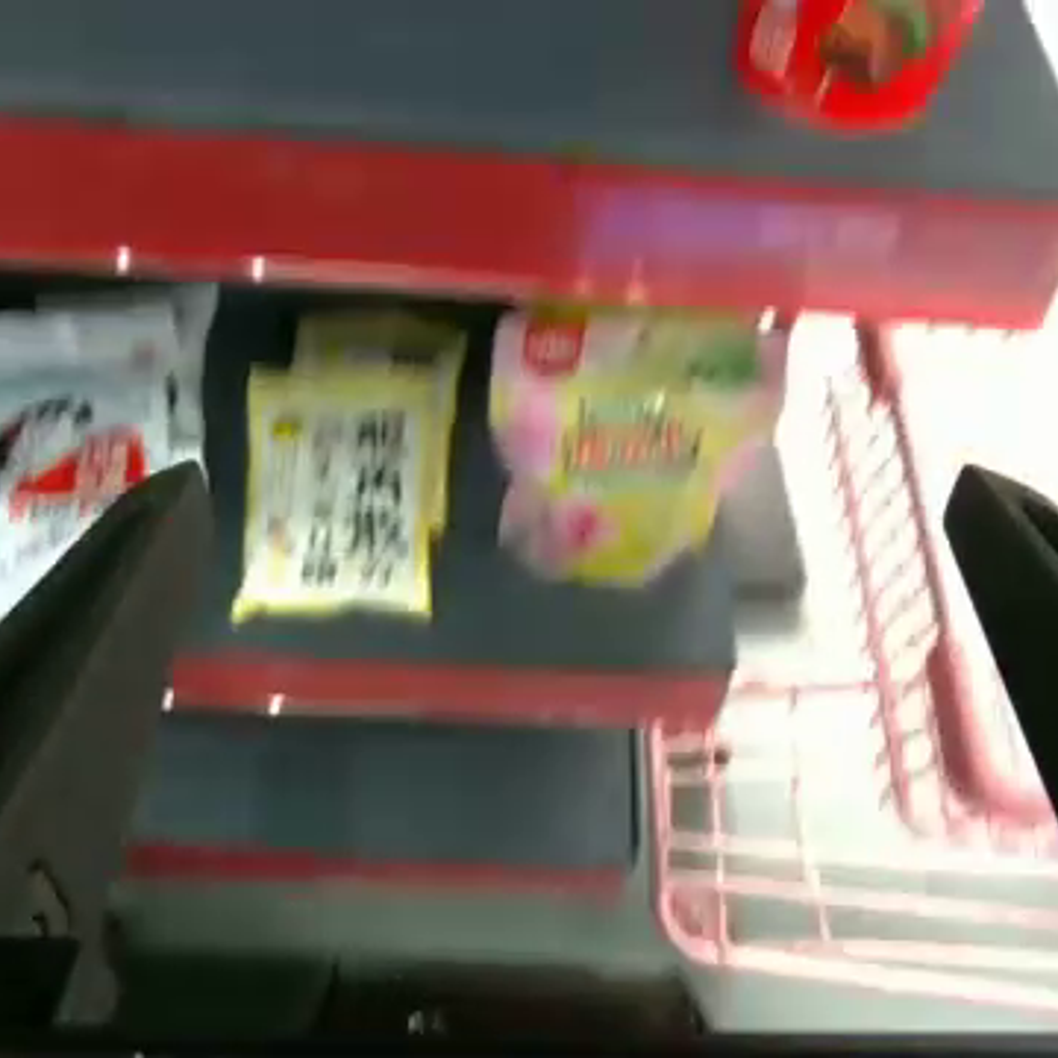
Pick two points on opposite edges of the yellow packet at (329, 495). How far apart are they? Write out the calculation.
Physical size ≈ 12.3 cm
Edge pixels: (247, 495), (426, 497)
Apparent size = √((426 − 247)² + (497 − 495)²) = 179 px
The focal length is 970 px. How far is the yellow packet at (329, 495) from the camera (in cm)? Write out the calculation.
Depth = focal length × physical size / apparent size = 970 × 12.3 / 179 = 66.7 cm
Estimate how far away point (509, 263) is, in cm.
29.4
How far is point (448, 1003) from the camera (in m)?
1.01
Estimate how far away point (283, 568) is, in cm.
64.3
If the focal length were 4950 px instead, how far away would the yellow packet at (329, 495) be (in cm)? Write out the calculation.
Depth = focal length × physical size / apparent size = 4950 × 12.3 / 179 = 340.1 cm
